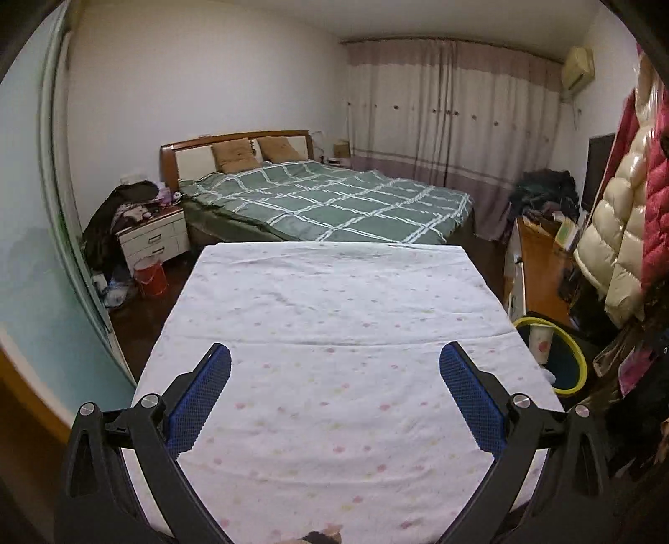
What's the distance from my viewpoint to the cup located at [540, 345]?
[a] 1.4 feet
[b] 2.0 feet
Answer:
a
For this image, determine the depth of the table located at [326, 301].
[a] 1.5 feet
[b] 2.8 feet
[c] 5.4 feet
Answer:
a
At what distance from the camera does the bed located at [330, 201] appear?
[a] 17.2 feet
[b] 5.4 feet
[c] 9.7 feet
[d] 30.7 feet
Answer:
b
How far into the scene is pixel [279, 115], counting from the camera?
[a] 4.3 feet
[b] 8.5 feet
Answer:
b
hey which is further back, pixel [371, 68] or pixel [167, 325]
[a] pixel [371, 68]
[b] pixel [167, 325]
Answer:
a
